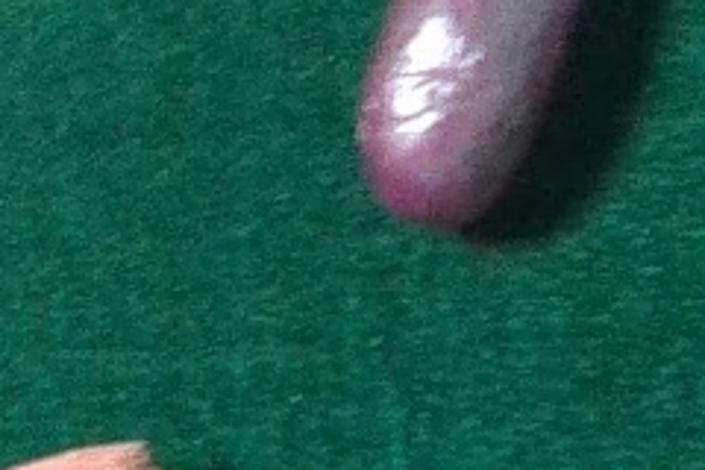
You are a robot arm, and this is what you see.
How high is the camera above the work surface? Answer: around 42.9 cm
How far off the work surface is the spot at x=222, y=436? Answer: around 0.0 cm
